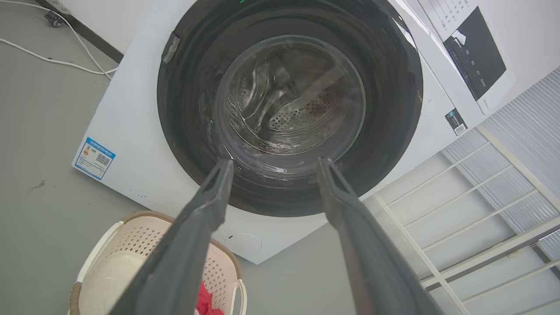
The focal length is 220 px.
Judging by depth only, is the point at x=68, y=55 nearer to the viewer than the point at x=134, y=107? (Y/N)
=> N
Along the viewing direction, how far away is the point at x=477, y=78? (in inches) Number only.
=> 15.9
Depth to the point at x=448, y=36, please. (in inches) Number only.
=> 14.4
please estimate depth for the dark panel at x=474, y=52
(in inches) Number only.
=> 15.1
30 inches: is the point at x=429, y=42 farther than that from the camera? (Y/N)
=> N
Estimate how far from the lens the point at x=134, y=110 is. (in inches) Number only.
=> 16.8
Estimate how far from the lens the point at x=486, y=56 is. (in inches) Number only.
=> 15.3
